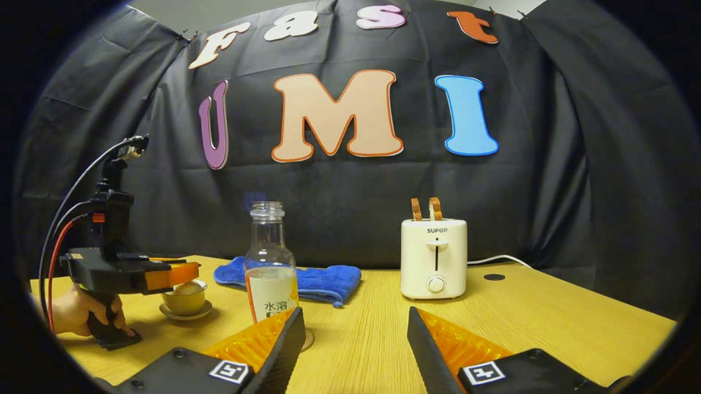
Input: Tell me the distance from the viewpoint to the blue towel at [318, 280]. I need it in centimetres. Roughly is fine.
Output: ~43 centimetres
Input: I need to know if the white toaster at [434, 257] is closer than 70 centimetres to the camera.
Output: yes
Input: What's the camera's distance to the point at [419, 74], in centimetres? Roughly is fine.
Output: ~55 centimetres
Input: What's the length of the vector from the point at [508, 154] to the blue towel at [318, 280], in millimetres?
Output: ~658 millimetres
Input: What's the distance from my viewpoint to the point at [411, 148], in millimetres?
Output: ~570 millimetres
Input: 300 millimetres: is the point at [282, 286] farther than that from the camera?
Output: no
